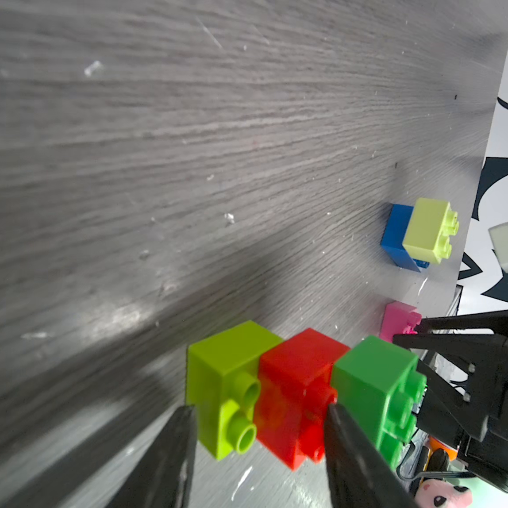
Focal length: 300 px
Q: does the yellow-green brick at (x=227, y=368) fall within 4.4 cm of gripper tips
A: Yes.
